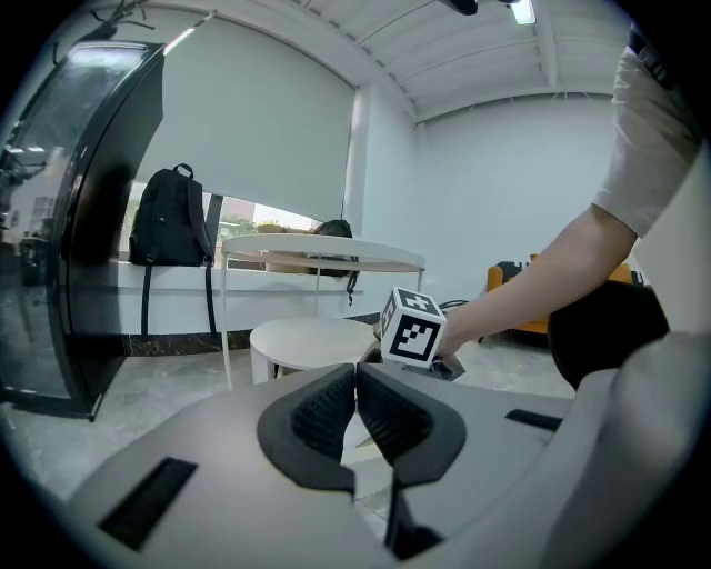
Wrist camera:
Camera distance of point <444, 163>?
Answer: Around 176.2 centimetres.
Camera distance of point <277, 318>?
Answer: Around 85.7 centimetres.
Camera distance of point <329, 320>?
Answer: Around 74.4 centimetres.
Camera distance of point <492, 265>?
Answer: Around 147.7 centimetres.
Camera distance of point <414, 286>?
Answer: Around 197.4 centimetres.
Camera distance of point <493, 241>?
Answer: Around 146.3 centimetres.
